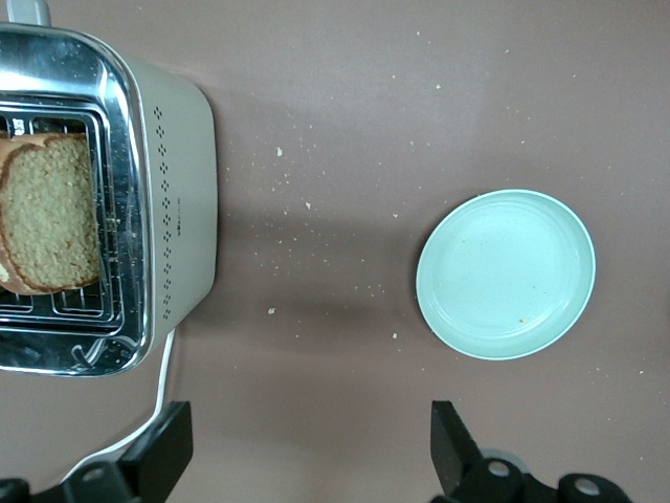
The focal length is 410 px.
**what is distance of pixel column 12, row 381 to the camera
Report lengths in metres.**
0.517 metres

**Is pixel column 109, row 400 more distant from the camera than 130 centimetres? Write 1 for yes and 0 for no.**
0

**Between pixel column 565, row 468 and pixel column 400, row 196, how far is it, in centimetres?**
43.0 centimetres

